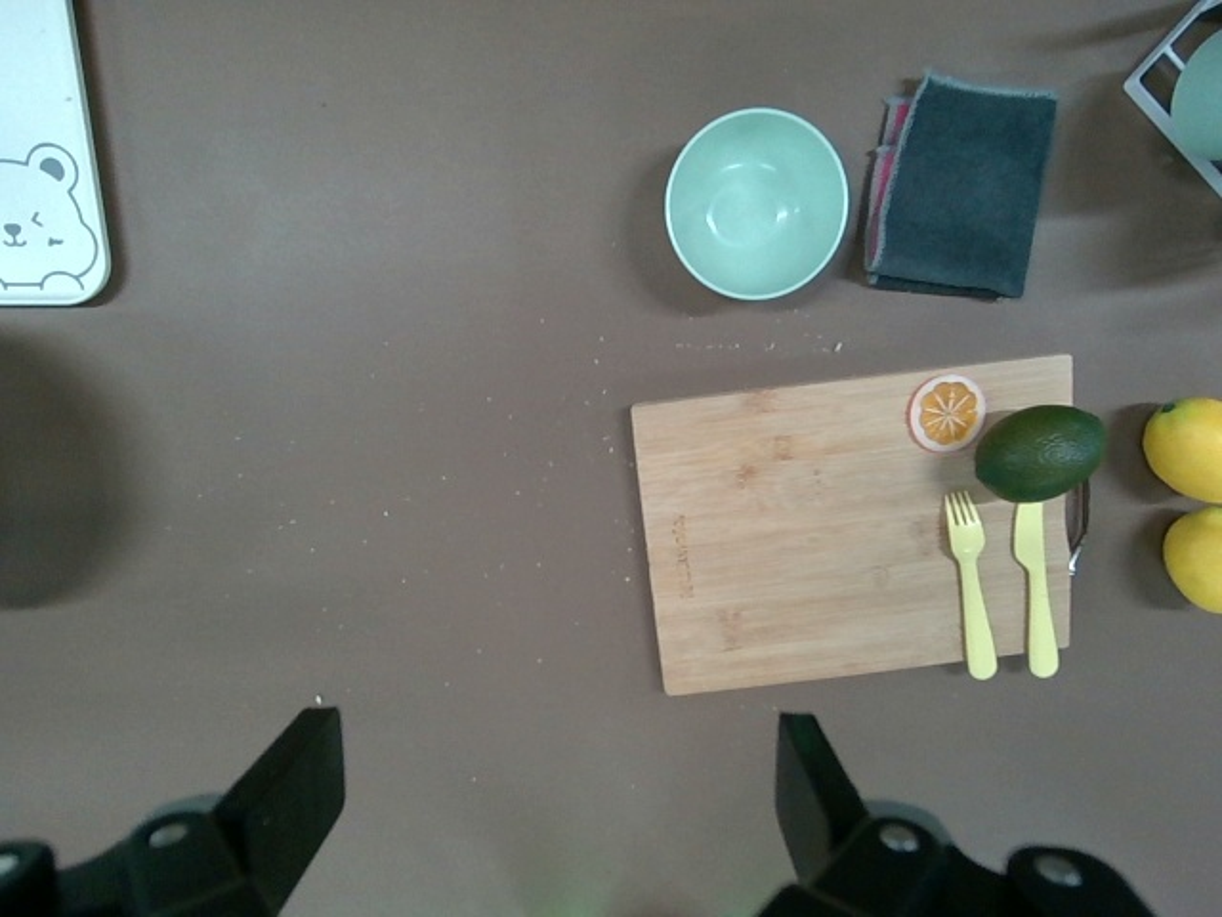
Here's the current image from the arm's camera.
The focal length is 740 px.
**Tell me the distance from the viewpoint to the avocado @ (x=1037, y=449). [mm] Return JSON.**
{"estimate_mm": 495}

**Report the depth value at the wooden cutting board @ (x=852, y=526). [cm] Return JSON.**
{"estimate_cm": 56.4}

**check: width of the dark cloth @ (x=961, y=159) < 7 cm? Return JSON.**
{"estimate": false}

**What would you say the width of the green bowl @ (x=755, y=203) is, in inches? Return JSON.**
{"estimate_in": 4.8}

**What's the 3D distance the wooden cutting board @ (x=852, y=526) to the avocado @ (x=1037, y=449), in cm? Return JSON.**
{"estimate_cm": 13.7}

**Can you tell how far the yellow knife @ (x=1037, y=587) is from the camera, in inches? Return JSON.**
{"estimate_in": 22.5}

